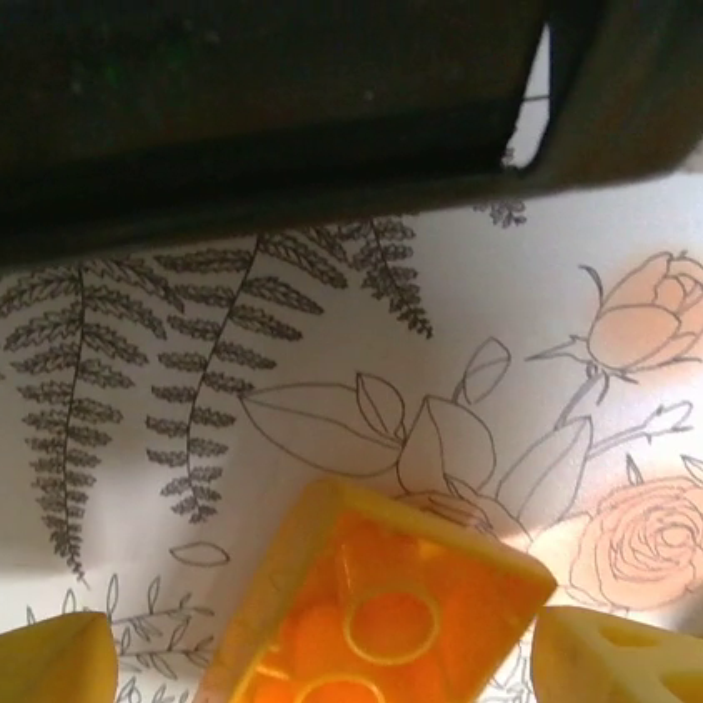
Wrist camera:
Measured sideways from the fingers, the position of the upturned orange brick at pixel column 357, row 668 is 0.004 meters right.
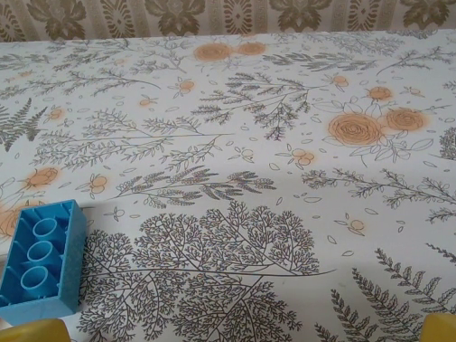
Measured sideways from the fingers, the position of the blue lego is 0.104 meters left.
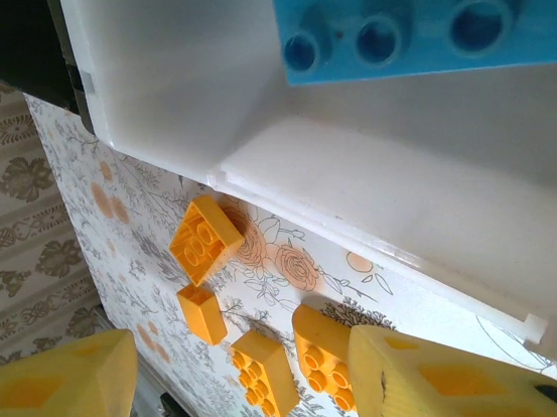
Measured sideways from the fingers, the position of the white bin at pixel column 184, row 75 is 0.016 meters left.
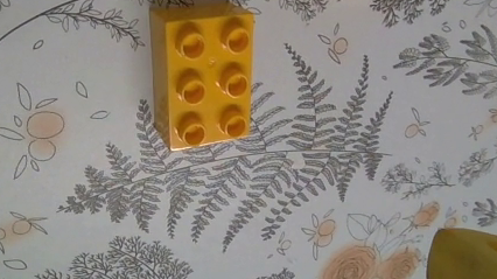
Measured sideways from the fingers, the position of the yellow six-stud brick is 0.001 meters right.
